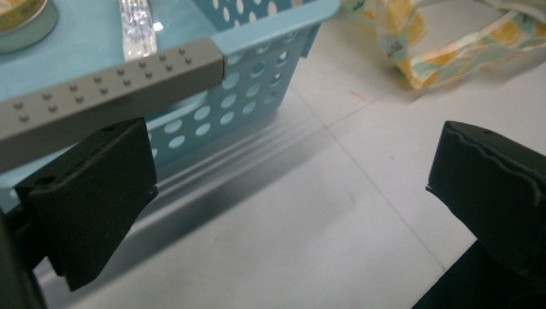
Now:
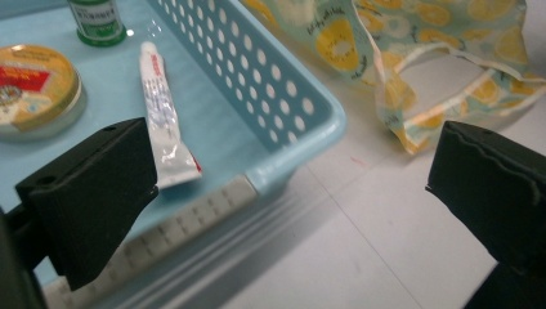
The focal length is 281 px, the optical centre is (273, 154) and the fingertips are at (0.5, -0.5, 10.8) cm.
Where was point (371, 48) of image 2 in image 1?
out of view
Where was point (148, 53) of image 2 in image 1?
out of view
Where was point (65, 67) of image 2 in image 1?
out of view
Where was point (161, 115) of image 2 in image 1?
[137, 30]
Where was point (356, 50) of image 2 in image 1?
out of view
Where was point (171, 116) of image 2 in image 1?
[149, 32]
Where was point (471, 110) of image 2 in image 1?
[488, 49]
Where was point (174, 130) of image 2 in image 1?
[150, 46]
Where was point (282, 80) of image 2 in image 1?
out of view
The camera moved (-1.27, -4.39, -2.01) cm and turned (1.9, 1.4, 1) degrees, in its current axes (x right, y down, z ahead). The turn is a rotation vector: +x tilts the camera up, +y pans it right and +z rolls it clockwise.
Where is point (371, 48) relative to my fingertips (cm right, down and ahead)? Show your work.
In image 1: out of view, so can't triangulate
Estimated depth ≈ 21.9 cm
Right of the camera ≈ 7.7 cm
Down from the camera ≈ -8.4 cm
From the fingertips = (right, down, depth) − fingertips = (7.7, -8.4, 21.9) − (0.5, -0.5, 10.8) = (7.2, -7.9, 11.1) cm
Would the fingertips close on that exact spot? no
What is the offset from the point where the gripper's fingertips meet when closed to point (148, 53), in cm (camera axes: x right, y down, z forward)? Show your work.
In image 1: out of view, so can't triangulate
Estimated depth ≈ 22.1 cm
Right of the camera ≈ -9.9 cm
Down from the camera ≈ -8.1 cm
From the fingertips = (right, down, depth) − fingertips = (-9.9, -8.1, 22.1) − (0.5, -0.5, 10.8) = (-10.4, -7.6, 11.3) cm
Would the fingertips close on that exact spot? no
